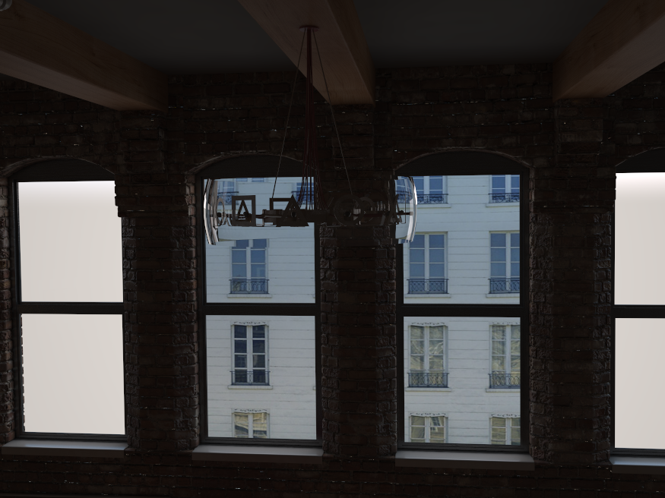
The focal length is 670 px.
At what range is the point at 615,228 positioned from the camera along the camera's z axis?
463 cm

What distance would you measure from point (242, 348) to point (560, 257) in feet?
7.73

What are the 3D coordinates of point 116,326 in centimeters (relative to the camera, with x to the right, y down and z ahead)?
(-163, 59, 513)

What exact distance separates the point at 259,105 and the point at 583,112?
7.06ft

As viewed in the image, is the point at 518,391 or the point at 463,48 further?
the point at 518,391

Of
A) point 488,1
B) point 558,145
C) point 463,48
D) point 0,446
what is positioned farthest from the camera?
point 0,446

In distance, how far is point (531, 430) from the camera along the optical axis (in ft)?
15.4

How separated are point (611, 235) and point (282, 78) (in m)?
2.52

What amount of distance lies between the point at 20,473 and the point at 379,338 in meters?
2.89

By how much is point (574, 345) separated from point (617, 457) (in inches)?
34.4

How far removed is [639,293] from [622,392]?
705 mm

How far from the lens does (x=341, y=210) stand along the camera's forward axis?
7.18 feet

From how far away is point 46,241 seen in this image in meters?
5.19

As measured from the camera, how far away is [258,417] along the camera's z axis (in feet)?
16.5

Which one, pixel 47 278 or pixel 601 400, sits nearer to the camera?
pixel 601 400

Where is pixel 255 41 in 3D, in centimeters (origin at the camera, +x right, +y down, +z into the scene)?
(-43, -118, 380)

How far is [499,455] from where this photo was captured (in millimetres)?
4750

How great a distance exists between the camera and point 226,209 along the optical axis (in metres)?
2.28

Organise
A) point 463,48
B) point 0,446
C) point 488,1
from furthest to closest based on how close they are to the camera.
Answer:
point 0,446 → point 463,48 → point 488,1

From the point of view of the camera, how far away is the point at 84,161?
5073 mm

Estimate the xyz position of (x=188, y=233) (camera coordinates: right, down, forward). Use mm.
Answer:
(-1045, -114, 4905)

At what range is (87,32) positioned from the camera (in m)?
3.59

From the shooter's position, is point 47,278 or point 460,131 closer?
point 460,131
